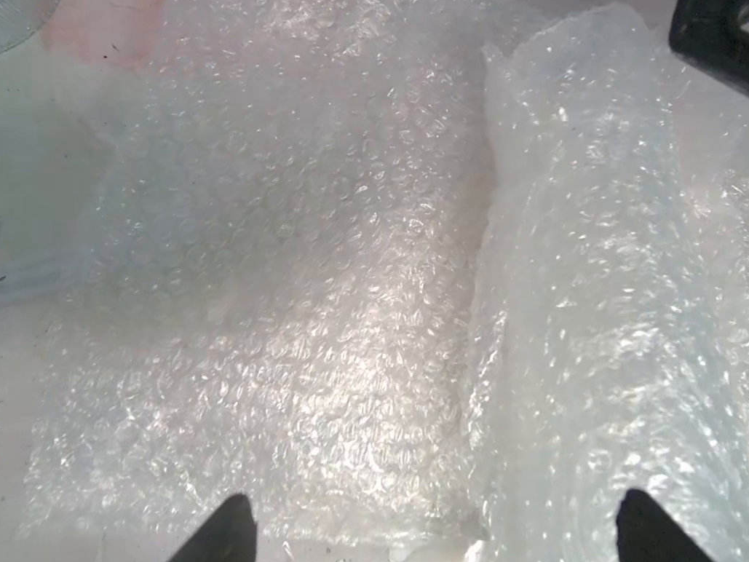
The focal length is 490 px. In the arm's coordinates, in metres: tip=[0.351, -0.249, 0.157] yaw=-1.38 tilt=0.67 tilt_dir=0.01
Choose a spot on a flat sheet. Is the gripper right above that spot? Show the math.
Flat sheet: at (282, 245)
Going straight down, the gripper lands at: (397, 385)
Error right in the image ≈ -0.056 m
Error up in the image ≈ 0.062 m
Image right, in the arm's axes = (cos(yaw), sin(yaw)) = (cos(-1.38), sin(-1.38)) = (0.190, -0.982)
Image up, in the arm's axes = (-sin(yaw), cos(yaw)) = (0.982, 0.190)
Move = error right · image right + error up · image up = -0.056 · (0.190, -0.982) + 0.062 · (0.982, 0.190) = (0.050, 0.067) m
New position = tip + move = (0.351, -0.249) + (0.050, 0.067) = (0.401, -0.182) m
Length of the move = √(0.050² + 0.067²) = 0.084 m
Lined up (within 0.02 m)? 0.084 ≥ 0.02, so no
